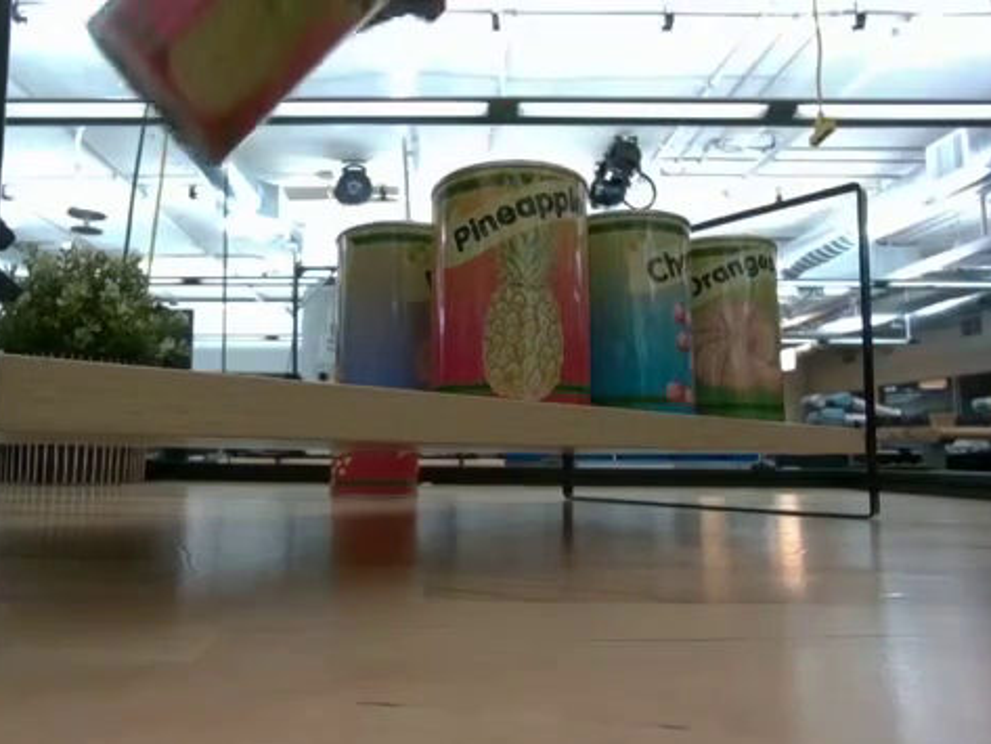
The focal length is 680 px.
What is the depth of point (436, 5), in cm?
34.3
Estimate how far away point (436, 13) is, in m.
0.35
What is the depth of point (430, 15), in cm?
35.3
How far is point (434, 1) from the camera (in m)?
0.34
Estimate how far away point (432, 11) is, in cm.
34.7
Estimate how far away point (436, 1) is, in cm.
33.9
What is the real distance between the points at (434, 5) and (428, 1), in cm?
0.4
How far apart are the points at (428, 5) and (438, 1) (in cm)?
0.6
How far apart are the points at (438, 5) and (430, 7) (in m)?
0.004
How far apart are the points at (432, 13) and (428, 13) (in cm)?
0.4
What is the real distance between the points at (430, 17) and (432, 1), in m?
0.02
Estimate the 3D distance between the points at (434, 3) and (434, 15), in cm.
1.1
